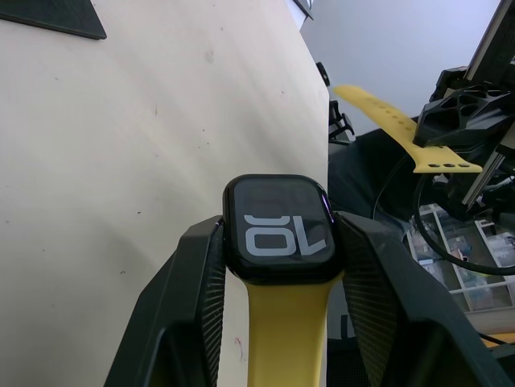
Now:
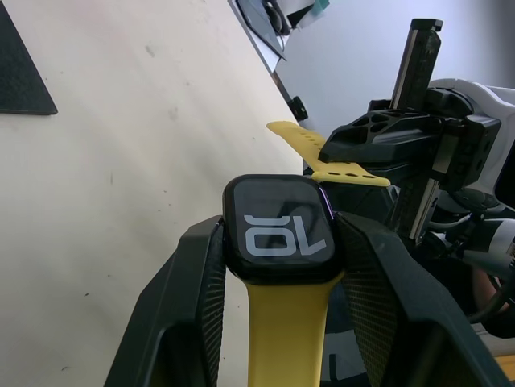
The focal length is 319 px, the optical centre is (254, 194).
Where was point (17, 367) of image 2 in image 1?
[110, 320]
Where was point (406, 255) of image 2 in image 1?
on the gripper
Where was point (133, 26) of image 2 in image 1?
out of view
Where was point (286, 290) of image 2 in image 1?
on the gripper
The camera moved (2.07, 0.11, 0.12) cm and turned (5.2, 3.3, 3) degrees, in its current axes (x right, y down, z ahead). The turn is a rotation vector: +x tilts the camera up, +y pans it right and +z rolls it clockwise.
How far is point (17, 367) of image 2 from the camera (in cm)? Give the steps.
Match in image 1: (110, 320)
Lens distortion: small
Without the rotation = (110, 320) rotated by (-5.2, -3.3, -3) degrees = (89, 368)
Disparity in x = 89 - 17 = 72 px
Pixels from centre = 89 - 254 = -165 px
Depth = (focal length × move right - pixels from centre × move ahead) / disparity = (319 × 2.07 - (-165) × 0.12) / 72 = (660.33 - (-19.8)) / 72 = 680.13 / 72 = 9.4 cm
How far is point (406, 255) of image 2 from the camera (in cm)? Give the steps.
Match in image 1: it moves with the camera, so can't triangulate
Depth by eye ≈ 6.8 cm
